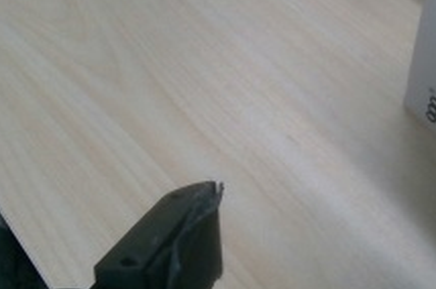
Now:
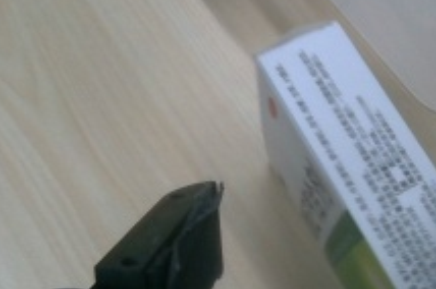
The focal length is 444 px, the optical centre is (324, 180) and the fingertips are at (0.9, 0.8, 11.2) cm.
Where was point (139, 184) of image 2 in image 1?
[249, 147]
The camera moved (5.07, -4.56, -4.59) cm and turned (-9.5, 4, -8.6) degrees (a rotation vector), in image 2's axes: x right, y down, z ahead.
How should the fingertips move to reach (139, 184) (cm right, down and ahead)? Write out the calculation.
Match in image 1: (249, 147)
Lens distortion: small
With the camera's turn undone = (249, 147) rotated by (9.5, -4, 8.6) degrees = (226, 57)
Shift in y = 57 - 184 = -127 px
Pixels from centre = 57 - 180 = -123 px
Depth = (focal length · move down - pixels from centre · move ahead) / shift = (444 · (-4.56) - (-123) · (-4.59)) / (-127) = (-2024.64 - 564.57) / (-127) = -2589.21 / (-127) = 20.4 cm
Right of the camera = (x - centre x) · depth / focal length = (139 - 324) · 20.4 / 444 = -8.5 cm
Down from the camera = (y - centre y) · depth / focal length = (184 - 180) · 20.4 / 444 = 0.2 cm
From the fingertips = (right, down, depth) - fingertips = (-8.5, 0.2, 20.4) - (0.9, 0.8, 11.2) = (-9.4, -0.6, 9.2) cm
Between the fingers? no
